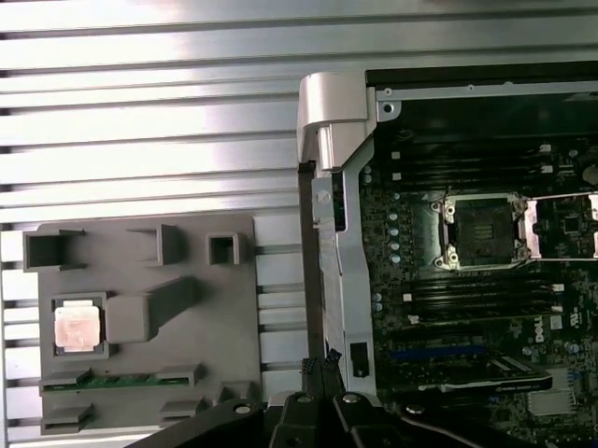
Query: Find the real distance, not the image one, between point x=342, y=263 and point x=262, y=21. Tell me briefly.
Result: The vector from point x=342, y=263 to point x=262, y=21 has a length of 30.1 cm.
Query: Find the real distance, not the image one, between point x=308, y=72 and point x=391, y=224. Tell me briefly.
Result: The vector from point x=308, y=72 to point x=391, y=224 has a length of 18.1 cm.
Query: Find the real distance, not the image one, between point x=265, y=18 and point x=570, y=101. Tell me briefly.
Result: The vector from point x=265, y=18 to point x=570, y=101 has a length of 29.3 cm.
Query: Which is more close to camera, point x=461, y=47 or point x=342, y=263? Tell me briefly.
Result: Between point x=461, y=47 and point x=342, y=263, the one more in the foreground is point x=342, y=263.
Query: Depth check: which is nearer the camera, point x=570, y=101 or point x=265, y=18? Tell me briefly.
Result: Between point x=570, y=101 and point x=265, y=18, the lens is nearest to point x=570, y=101.
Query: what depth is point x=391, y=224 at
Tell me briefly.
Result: The z-distance from the camera to point x=391, y=224 is 36.4 cm.
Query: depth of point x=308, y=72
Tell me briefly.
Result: From the lens, point x=308, y=72 is about 38.7 cm away.
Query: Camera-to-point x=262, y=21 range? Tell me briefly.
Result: Seen from the camera, point x=262, y=21 lies at a depth of 38.8 cm.
